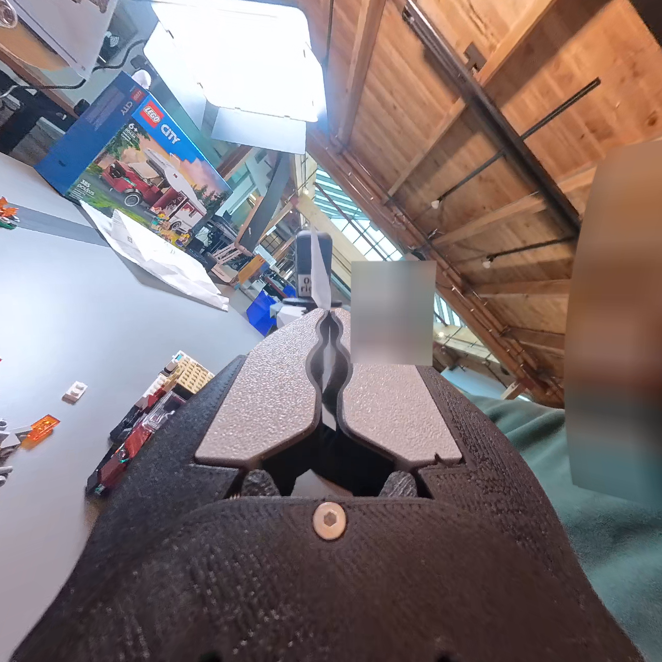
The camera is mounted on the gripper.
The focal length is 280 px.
I'd like the distance from the camera to pixel (260,345).
(A) 20.1 cm (B) 10.0 cm (C) 5.0 cm
(B)
I'd like the distance from the camera to pixel (33,223).
(A) 10.2 cm (B) 5.7 cm (C) 18.4 cm (D) 33.1 cm
(D)
I'd like the distance from the camera to pixel (444,238).
(A) 241.7 cm (B) 467.7 cm (C) 124.9 cm
(B)
I'd like the distance from the camera to pixel (137,137).
(A) 30.8 cm (B) 47.7 cm (C) 73.8 cm
(B)
I'd like the distance from the camera to pixel (463,214).
(A) 192.3 cm (B) 283.5 cm (C) 130.4 cm (D) 418.0 cm
(D)
I'd like the distance from the camera to pixel (163,632).
(A) 3.8 cm (B) 7.5 cm
(A)
What is the depth value of pixel (156,353)?
(A) 31.4 cm (B) 50.5 cm
(A)
